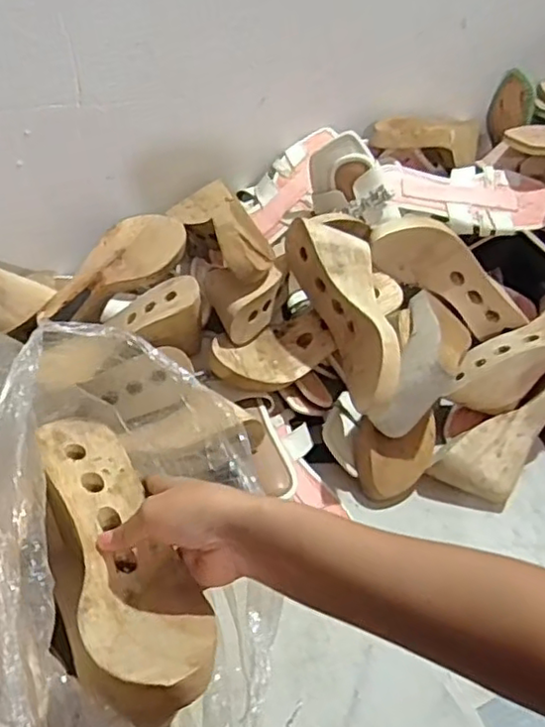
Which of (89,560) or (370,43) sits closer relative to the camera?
(89,560)

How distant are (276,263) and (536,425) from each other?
342mm

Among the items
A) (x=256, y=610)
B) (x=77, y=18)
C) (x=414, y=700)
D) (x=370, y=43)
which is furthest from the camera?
(x=370, y=43)

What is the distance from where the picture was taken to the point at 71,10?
0.620 m

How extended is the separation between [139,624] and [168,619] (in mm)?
18

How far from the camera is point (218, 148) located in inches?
30.91

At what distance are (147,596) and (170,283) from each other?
1.263 ft

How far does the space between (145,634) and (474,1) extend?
813mm

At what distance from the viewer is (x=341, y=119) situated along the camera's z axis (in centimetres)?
84.0

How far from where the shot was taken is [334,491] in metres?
0.701

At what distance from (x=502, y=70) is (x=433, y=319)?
412 millimetres

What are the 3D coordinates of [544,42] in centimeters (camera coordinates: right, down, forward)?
(36.4, -43.1, 88.0)

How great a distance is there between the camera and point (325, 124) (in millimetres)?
832

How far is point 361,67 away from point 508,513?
55.7 cm

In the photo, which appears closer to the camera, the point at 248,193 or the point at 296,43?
the point at 296,43

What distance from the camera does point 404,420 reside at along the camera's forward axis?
662 mm

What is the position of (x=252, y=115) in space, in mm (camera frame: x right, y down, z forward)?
(-26, -301, 780)

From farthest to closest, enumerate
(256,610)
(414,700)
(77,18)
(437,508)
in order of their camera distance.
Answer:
(437,508)
(77,18)
(414,700)
(256,610)

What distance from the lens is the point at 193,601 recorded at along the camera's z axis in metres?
0.397

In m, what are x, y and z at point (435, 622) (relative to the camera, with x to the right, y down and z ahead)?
(0.084, 0.134, 0.333)

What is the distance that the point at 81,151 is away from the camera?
0.718 m

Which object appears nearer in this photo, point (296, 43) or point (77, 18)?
point (77, 18)

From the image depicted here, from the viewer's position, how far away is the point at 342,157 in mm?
756
